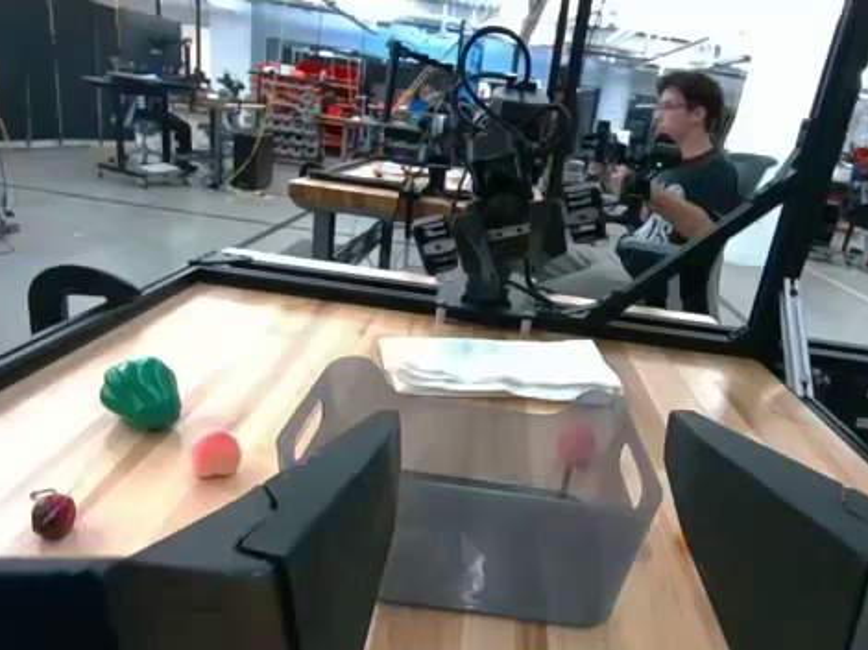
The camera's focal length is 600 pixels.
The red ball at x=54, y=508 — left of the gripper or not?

yes

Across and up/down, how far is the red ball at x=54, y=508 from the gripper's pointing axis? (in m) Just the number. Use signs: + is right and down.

(-0.245, 0.139)

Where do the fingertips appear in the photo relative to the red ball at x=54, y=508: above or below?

above

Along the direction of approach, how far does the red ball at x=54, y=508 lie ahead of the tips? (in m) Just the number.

0.170

